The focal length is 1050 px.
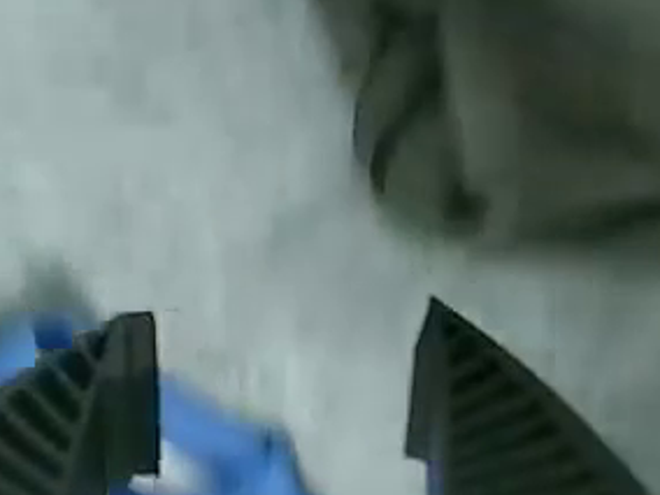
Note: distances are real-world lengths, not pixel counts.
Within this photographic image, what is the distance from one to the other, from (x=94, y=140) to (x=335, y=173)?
0.059m

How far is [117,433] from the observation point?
0.120 meters

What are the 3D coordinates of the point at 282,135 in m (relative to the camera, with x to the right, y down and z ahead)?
(-0.011, -0.026, 0.248)

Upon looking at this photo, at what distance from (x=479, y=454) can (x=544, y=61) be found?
0.120 m

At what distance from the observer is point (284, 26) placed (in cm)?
24.3

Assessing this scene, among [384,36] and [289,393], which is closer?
[384,36]

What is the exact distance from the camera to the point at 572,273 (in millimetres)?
253

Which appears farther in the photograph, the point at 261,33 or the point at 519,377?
the point at 261,33

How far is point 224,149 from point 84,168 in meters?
0.035

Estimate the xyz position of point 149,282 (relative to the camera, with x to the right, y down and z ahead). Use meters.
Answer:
(-0.044, 0.009, 0.256)

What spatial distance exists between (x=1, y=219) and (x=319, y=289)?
80mm

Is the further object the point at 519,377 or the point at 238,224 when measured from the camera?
the point at 238,224

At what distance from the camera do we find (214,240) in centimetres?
25.4

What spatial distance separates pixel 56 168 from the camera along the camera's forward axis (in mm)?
251

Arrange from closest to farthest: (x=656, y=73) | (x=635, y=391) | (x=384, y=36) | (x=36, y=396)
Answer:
(x=36, y=396), (x=656, y=73), (x=384, y=36), (x=635, y=391)

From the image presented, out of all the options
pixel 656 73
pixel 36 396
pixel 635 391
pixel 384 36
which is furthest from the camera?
pixel 635 391

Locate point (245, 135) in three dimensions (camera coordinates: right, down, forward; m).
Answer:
(-0.020, -0.026, 0.248)

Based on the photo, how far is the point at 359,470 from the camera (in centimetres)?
26.5

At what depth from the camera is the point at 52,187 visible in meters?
0.252

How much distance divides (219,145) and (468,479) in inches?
6.27

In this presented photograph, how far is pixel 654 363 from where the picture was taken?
0.256 metres

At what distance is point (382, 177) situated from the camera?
0.811ft

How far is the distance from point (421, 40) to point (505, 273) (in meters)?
0.059
